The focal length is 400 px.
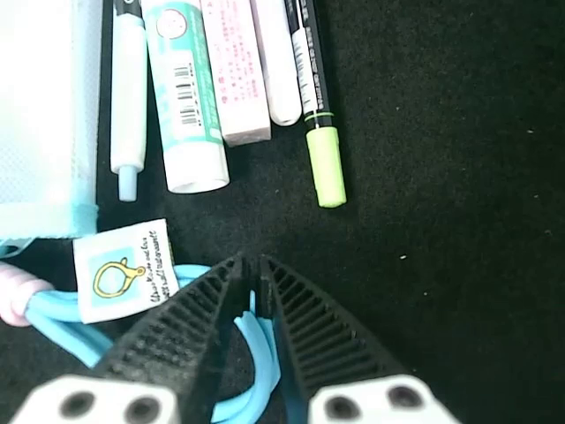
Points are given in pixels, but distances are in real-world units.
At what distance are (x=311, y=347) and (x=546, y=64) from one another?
0.12m

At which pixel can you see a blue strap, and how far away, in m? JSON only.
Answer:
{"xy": [61, 322], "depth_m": 0.128}

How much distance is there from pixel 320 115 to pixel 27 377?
140 millimetres

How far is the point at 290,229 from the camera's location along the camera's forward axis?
14.0cm

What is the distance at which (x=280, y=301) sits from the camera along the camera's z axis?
106 millimetres

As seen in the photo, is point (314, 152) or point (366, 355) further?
point (314, 152)

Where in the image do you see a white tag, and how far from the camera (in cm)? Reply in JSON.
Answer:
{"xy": [124, 268], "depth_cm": 12.9}

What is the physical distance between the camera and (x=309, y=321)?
9.8 cm

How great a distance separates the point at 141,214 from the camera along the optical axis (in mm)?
144

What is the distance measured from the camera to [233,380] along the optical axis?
0.14 m

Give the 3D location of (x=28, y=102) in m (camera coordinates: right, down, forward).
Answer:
(-0.089, -0.038, 0.144)

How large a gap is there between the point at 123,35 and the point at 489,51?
5.03 inches

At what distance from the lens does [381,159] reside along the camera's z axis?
139mm

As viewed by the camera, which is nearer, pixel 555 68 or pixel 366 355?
pixel 366 355

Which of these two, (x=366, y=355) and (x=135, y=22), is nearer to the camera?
(x=366, y=355)

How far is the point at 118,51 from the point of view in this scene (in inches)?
5.62

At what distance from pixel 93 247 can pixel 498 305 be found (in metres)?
0.14

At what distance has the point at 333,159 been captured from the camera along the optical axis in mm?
135

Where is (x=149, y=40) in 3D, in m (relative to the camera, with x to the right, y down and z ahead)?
(-0.044, -0.057, 0.137)
